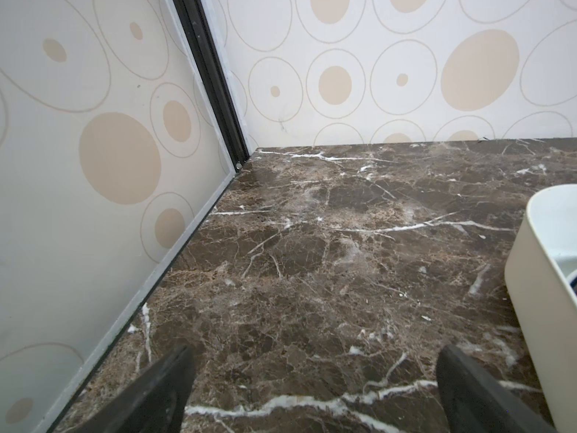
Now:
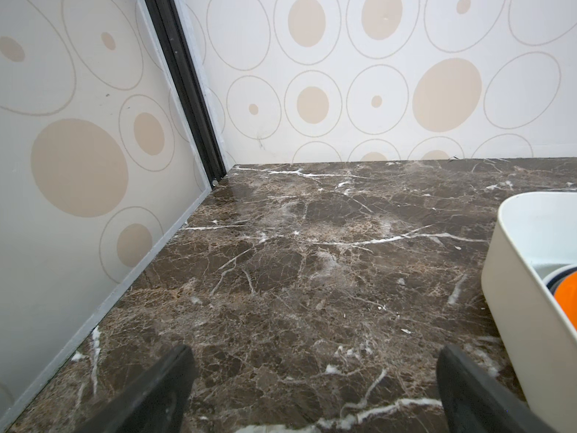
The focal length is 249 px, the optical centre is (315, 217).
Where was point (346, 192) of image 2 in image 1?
[368, 177]
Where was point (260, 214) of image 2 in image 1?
[284, 199]
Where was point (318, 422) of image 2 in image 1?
[343, 396]
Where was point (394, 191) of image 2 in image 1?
[418, 176]
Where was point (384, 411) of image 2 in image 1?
[403, 390]
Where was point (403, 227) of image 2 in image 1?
[426, 214]
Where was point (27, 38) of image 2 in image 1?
[67, 37]
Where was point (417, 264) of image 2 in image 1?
[439, 253]
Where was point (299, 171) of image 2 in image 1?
[321, 154]
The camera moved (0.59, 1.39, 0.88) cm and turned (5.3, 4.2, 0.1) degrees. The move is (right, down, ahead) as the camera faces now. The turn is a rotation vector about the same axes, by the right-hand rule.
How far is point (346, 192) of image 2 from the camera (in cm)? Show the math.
Match in image 1: (368, 177)
Lens distortion: small
Corrected for the turn = (368, 177) rotated by (-5.3, -4.2, -0.1) degrees = (349, 201)
Parallax in y = 201 - 192 = 9 px, too small to triangulate
Depth by eye ~ 38.6 cm
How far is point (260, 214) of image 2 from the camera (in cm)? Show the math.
Match in image 1: (284, 199)
Lens distortion: small
Corrected for the turn = (284, 199) rotated by (-5.3, -4.2, -0.1) degrees = (265, 222)
Parallax in y = 222 - 214 = 8 px, too small to triangulate
Depth by eye ~ 36.1 cm
